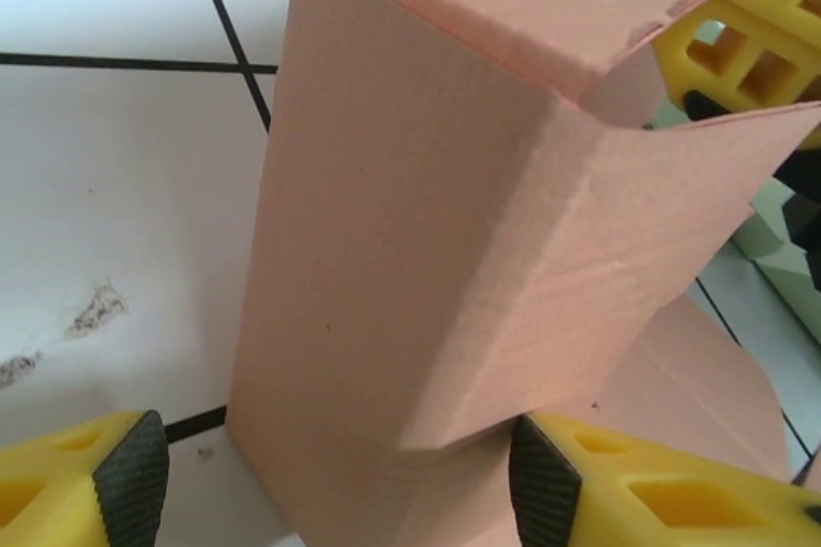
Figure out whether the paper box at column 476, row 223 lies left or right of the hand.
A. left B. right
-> B. right
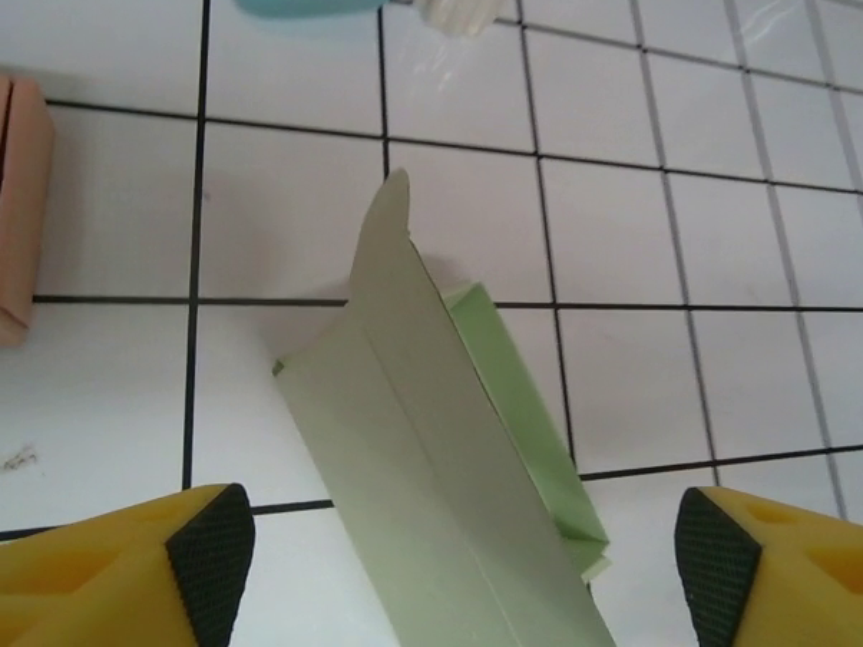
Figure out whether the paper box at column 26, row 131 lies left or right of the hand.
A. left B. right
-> A. left
